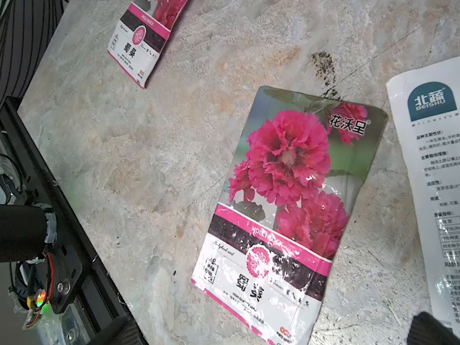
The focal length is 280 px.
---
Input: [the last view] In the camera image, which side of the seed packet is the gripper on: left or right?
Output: left
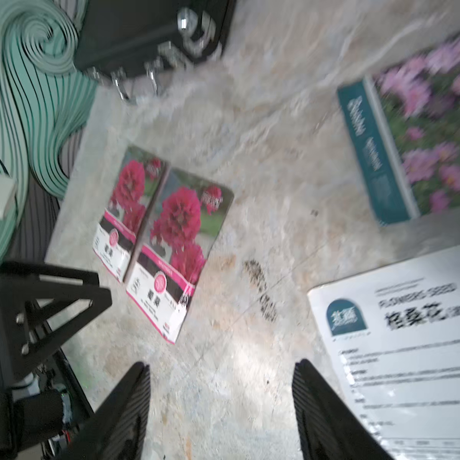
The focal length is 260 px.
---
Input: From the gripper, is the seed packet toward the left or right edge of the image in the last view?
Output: left
